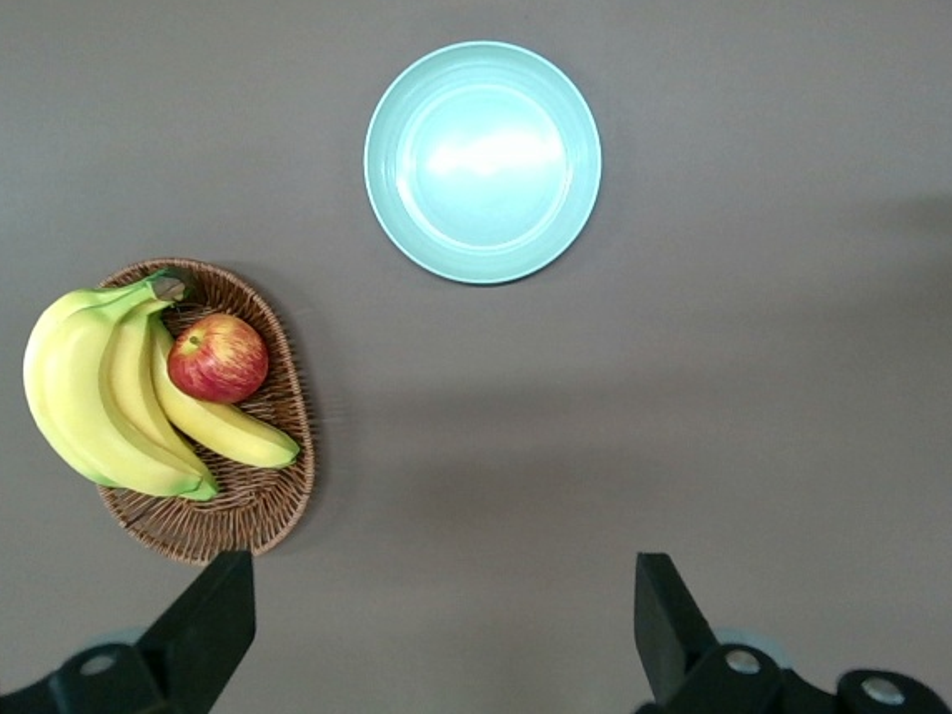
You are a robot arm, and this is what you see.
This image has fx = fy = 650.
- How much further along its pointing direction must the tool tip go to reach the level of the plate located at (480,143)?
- 40.4 cm
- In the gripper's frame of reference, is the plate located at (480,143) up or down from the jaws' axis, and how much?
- up 18.0 cm
